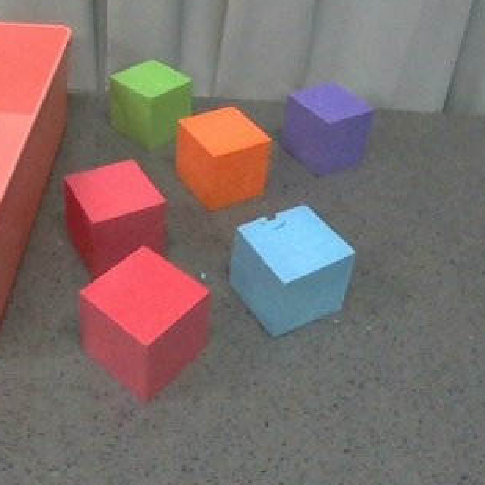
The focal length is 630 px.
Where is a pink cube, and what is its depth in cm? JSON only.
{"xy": [143, 313], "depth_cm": 37.6}
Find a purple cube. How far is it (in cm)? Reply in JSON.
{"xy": [328, 121], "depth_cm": 57.4}
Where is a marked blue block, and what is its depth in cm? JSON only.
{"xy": [291, 262], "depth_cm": 41.9}
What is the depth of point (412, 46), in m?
0.676
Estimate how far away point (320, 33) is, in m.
0.692
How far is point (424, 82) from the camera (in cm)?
70.6
